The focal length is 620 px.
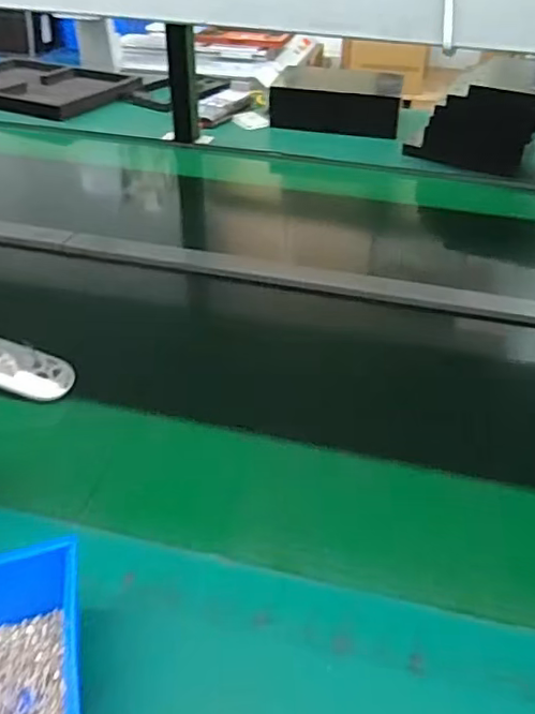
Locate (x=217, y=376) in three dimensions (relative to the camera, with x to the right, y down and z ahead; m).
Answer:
(-0.093, 0.032, 1.205)

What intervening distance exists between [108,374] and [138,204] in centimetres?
91.1

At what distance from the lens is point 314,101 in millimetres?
1213

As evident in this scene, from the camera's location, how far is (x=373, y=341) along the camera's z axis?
1.103 metres

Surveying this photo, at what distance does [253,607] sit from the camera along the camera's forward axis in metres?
0.490

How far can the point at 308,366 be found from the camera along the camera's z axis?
1172 millimetres

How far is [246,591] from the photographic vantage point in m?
0.499

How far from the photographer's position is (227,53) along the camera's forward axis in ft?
5.423

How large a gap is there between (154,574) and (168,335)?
71.3cm

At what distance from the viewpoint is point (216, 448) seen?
59.1cm

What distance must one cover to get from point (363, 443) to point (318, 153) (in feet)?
1.925

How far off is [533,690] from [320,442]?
2.455ft

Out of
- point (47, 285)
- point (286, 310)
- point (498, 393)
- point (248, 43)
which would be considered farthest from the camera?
point (248, 43)

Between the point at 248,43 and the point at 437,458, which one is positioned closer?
the point at 437,458

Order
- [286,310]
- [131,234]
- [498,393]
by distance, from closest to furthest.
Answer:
[498,393] → [286,310] → [131,234]

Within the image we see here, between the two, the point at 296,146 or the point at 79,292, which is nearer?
the point at 79,292

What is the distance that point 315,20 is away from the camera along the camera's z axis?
247 millimetres

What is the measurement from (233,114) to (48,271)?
1.692 feet

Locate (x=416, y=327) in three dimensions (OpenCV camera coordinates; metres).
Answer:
(0.254, -0.052, 1.042)

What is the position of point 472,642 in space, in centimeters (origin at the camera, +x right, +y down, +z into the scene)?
(14.4, 19.6, 45.6)

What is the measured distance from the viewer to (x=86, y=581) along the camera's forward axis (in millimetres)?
497

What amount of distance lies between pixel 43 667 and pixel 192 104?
3.171 ft

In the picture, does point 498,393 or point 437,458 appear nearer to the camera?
point 498,393
